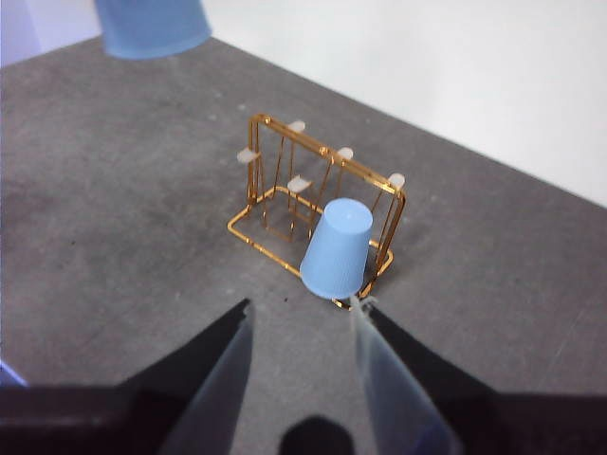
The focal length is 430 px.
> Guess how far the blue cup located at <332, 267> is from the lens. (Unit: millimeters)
That's 489 mm.
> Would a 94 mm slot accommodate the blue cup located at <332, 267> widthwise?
Yes
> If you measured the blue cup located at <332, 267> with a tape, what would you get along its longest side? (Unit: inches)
around 4.9 in
